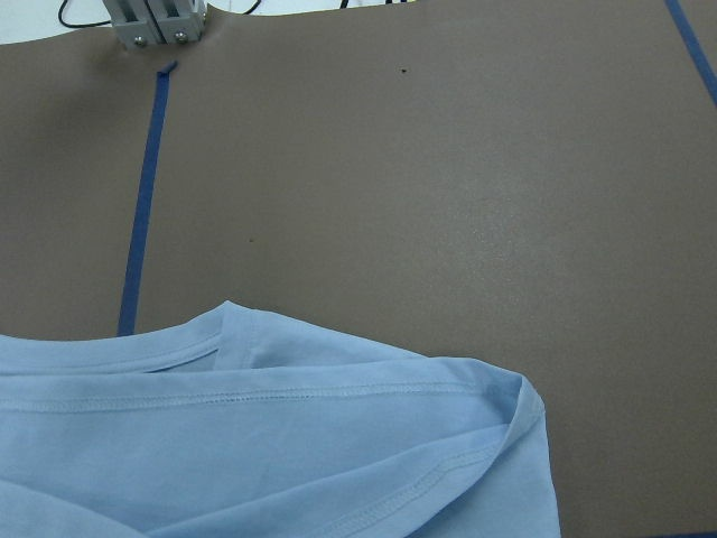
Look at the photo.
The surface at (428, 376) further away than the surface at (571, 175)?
no

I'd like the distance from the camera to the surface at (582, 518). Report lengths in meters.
approximately 0.248 m

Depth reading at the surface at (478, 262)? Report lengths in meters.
approximately 0.315 m

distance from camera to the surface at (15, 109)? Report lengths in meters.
approximately 0.401 m

